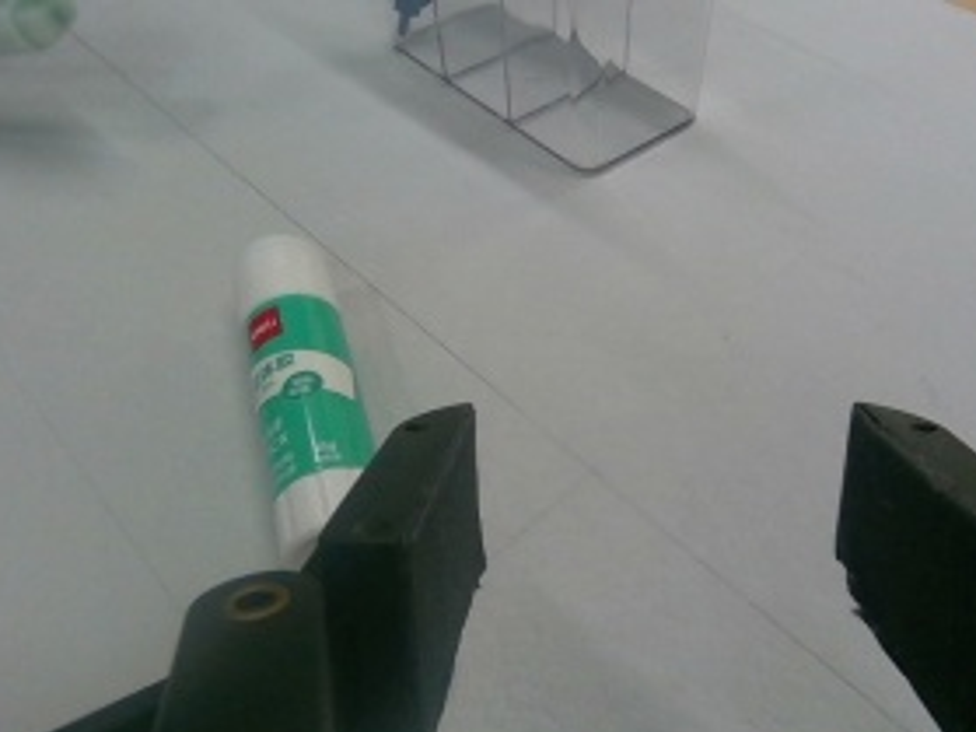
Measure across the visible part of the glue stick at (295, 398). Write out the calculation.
Real size ≈ 2.2 cm
Edges: (258, 405), (354, 388)
Size in pixels = √((354 − 258)² + (405 − 388)²) = 97 px
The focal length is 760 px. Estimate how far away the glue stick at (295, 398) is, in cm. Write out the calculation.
Depth = focal length × real size ÷ size in pixels = 760 × 2.2 ÷ 97 = 17.2 cm
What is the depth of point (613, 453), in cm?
19.7
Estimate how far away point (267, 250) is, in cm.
20.5
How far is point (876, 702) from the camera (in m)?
0.160
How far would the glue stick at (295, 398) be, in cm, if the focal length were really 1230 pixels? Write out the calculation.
Depth = focal length × real size ÷ size in pixels = 1230 × 2.2 ÷ 97 = 27.9 cm
